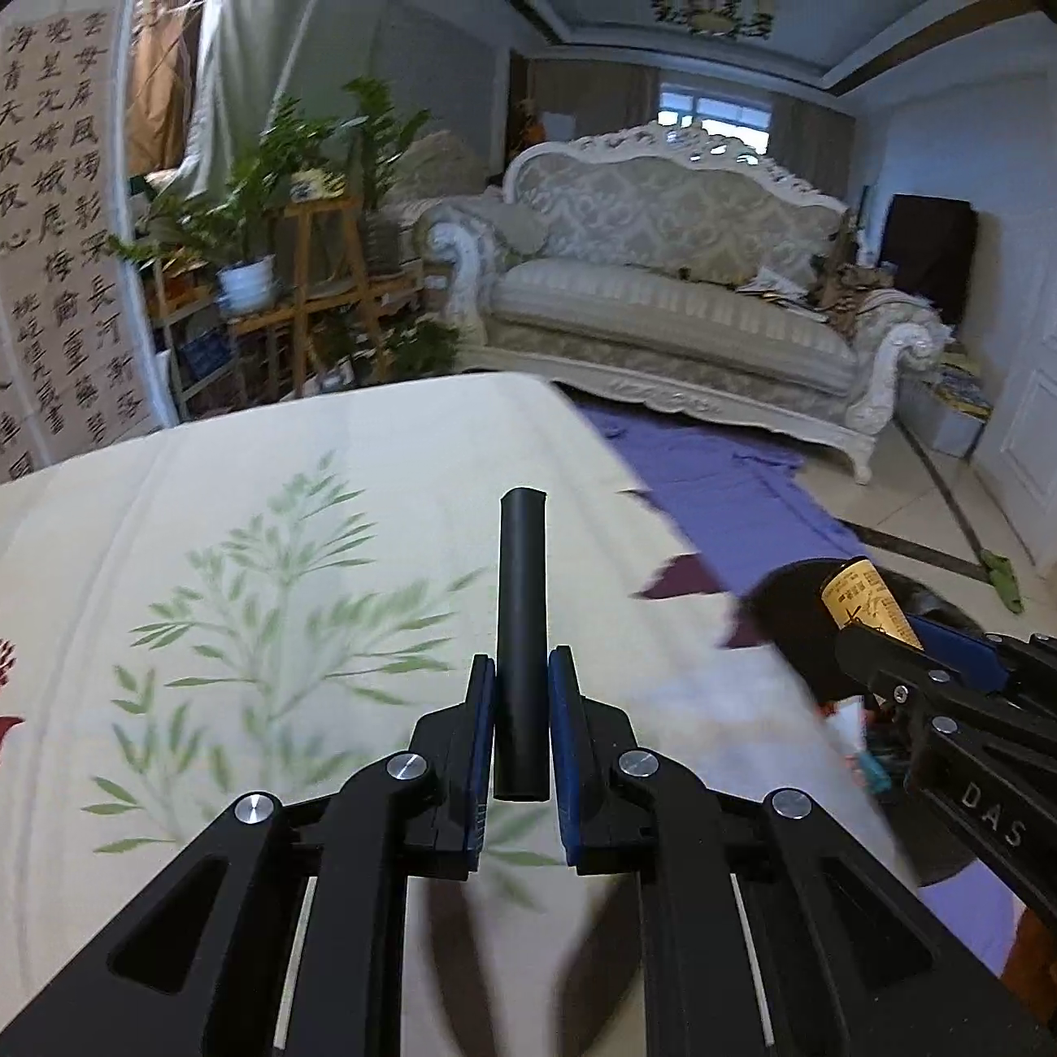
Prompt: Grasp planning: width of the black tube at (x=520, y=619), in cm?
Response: 1.3 centimeters

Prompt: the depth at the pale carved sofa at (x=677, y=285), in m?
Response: 1.426 meters

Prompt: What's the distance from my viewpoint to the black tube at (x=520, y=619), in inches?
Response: 5.0 inches

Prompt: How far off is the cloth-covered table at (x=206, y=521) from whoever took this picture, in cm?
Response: 25.2 centimeters

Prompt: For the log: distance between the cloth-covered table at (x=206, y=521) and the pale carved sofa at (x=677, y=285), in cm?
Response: 160.8 centimeters

